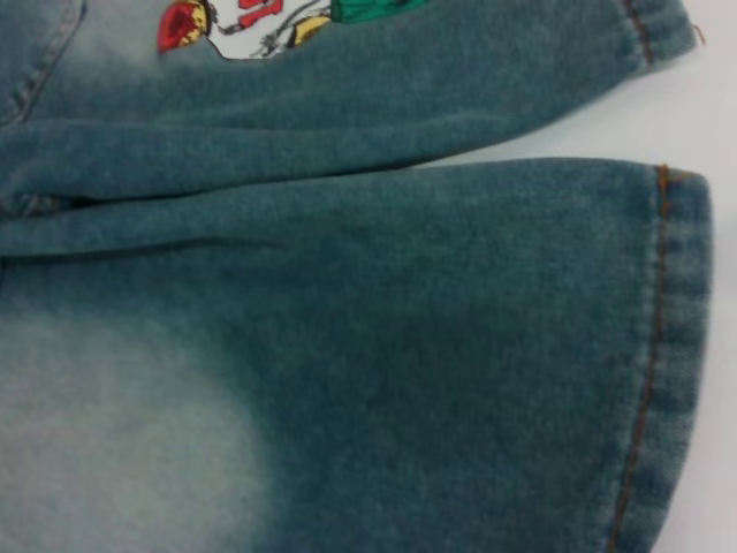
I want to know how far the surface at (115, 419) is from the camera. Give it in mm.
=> About 249mm
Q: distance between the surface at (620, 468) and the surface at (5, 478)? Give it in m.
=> About 0.211m
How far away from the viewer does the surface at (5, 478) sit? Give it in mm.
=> About 254mm
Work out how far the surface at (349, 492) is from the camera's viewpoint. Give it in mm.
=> About 215mm
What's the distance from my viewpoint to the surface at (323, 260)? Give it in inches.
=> About 9.6in
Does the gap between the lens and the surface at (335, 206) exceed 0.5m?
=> No
